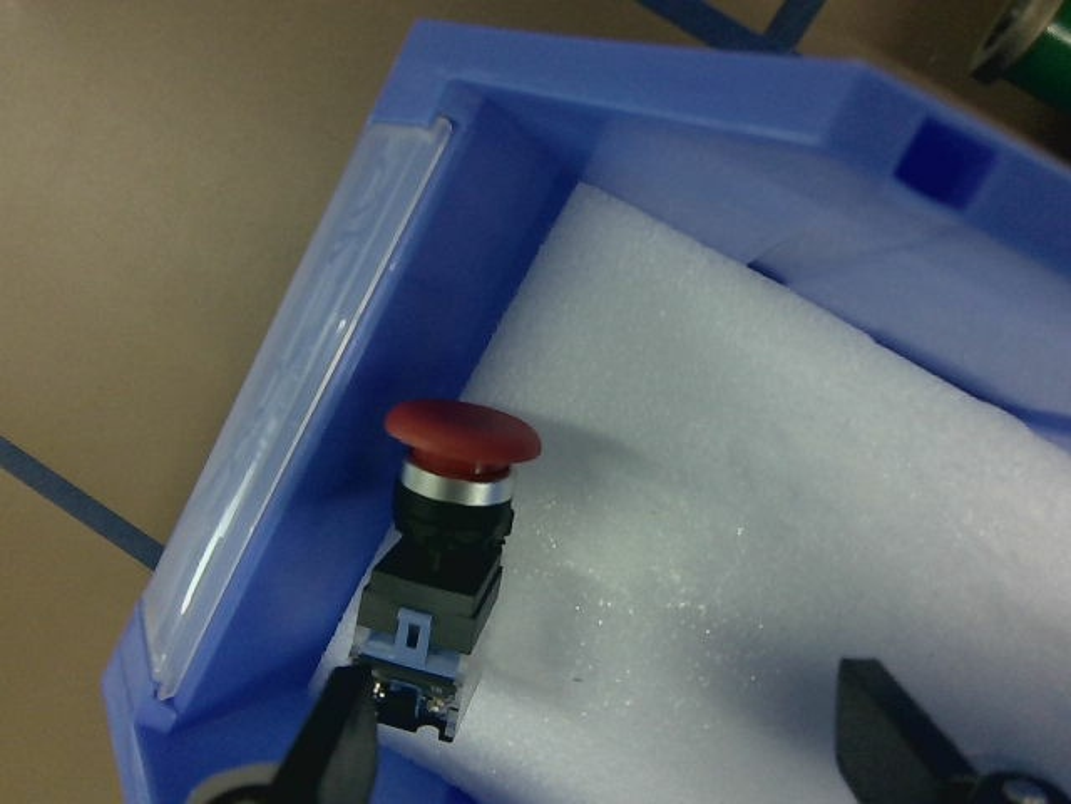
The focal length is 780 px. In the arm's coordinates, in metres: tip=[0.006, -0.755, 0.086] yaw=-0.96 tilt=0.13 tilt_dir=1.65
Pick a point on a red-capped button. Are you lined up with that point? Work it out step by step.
Red-capped button: pixel (459, 439)
Where the gripper would land: (608, 601)
Offset right in the picture ≈ -0.031 m
Offset up in the picture ≈ 0.050 m
Picture right, in the arm's axes = (cos(yaw), sin(yaw)) = (cos(-0.96), sin(-0.96)) = (0.574, -0.819)
Picture up, in the arm's axes = (-sin(yaw), cos(yaw)) = (0.819, 0.574)
Move = offset right · picture right + offset up · picture up = -0.031 · (0.574, -0.819) + 0.050 · (0.819, 0.574) = (0.023, 0.054) m
Target = tip + move = (0.006, -0.755) + (0.023, 0.054) = (0.029, -0.701) m
Distance to move = √(0.023² + 0.054²) = 0.059 m
Lined up (within 0.02 m)? 0.059 ≥ 0.02, so no
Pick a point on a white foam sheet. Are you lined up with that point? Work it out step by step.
White foam sheet: pixel (760, 501)
Where the gripper would land: (608, 601)
Offset right in the picture ≈ 0.042 m
Offset up in the picture ≈ 0.028 m
Picture right, in the arm's axes = (cos(yaw), sin(yaw)) = (cos(-0.96), sin(-0.96)) = (0.574, -0.819)
Picture up, in the arm's axes = (-sin(yaw), cos(yaw)) = (0.819, 0.574)
Move = offset right · picture right + offset up · picture up = 0.042 · (0.574, -0.819) + 0.028 · (0.819, 0.574) = (0.047, -0.018) m
Target = tip + move = (0.006, -0.755) + (0.047, -0.018) = (0.053, -0.773) m
Distance to move = √(0.047² + (-0.018)²) = 0.050 m
Lined up (within 0.02 m)? 0.050 ≥ 0.02, so no
